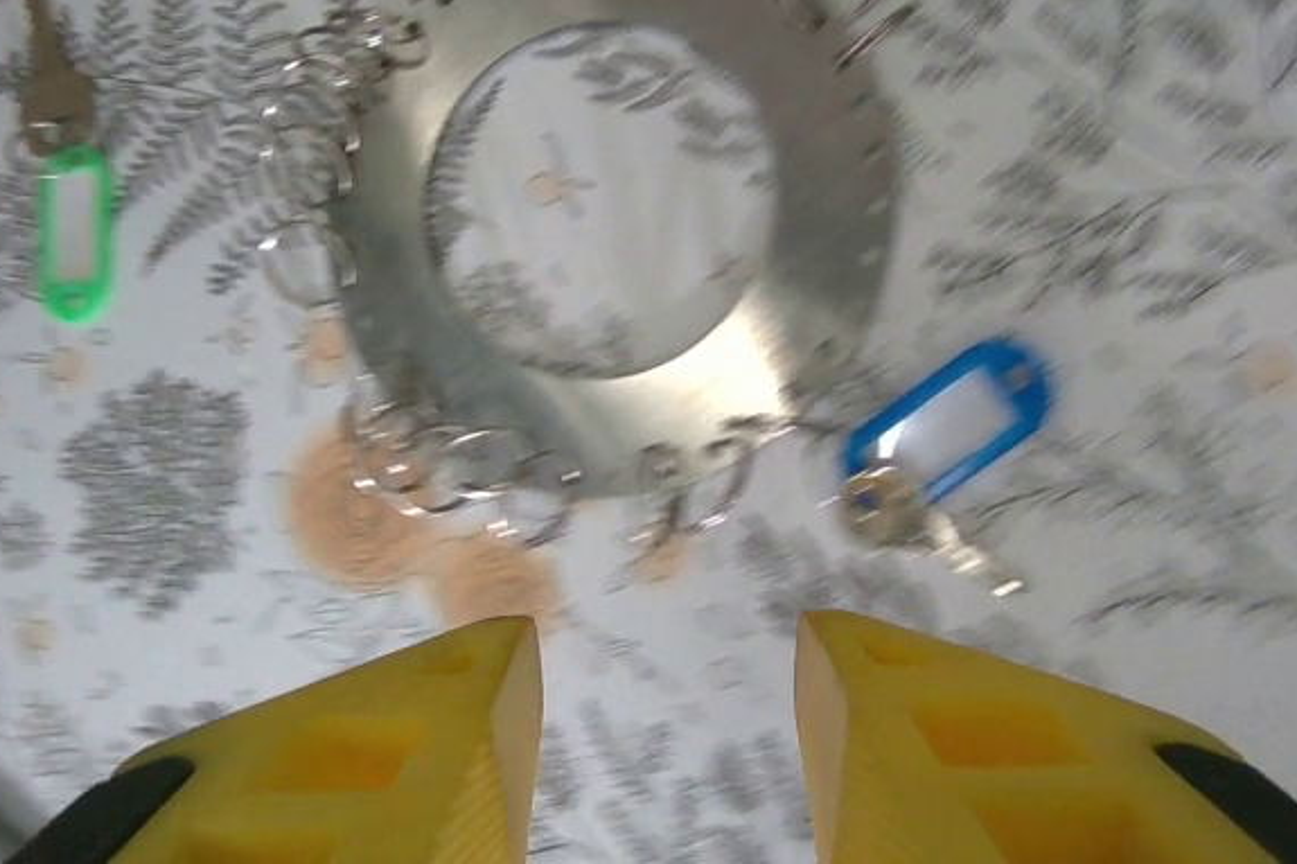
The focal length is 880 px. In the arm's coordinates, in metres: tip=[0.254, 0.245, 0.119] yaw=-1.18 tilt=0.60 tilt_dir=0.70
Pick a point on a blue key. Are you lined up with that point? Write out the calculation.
Blue key: at (946, 425)
Where the gripper would land, going straight down: (764, 542)
Offset right in the image ≈ 0.041 m
Offset up in the image ≈ 0.025 m
Image right, in the arm's axes = (cos(yaw), sin(yaw)) = (cos(-1.18), sin(-1.18)) = (0.381, -0.925)
Image up, in the arm's axes = (-sin(yaw), cos(yaw)) = (0.925, 0.381)
Move = offset right · image right + offset up · image up = 0.041 · (0.381, -0.925) + 0.025 · (0.925, 0.381) = (0.039, -0.028) m
New position = tip + move = (0.254, 0.245) + (0.039, -0.028) = (0.293, 0.217) m
Distance to move = √(0.039² + (-0.028)²) = 0.048 m
Lined up (within 0.02 m)? 0.048 ≥ 0.02, so no
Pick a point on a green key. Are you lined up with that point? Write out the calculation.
Green key: at (73, 228)
Where the gripper would land, going straight down: (764, 542)
Offset right in the image ≈ -0.187 m
Offset up in the image ≈ 0.085 m
Image right, in the arm's axes = (cos(yaw), sin(yaw)) = (cos(-1.18), sin(-1.18)) = (0.381, -0.925)
Image up, in the arm's axes = (-sin(yaw), cos(yaw)) = (0.925, 0.381)
Move = offset right · image right + offset up · image up = -0.187 · (0.381, -0.925) + 0.085 · (0.925, 0.381) = (0.007, 0.205) m
New position = tip + move = (0.254, 0.245) + (0.007, 0.205) = (0.261, 0.450) m
Distance to move = √(0.007² + 0.205²) = 0.205 m
Lined up (within 0.02 m)? 0.205 ≥ 0.02, so no
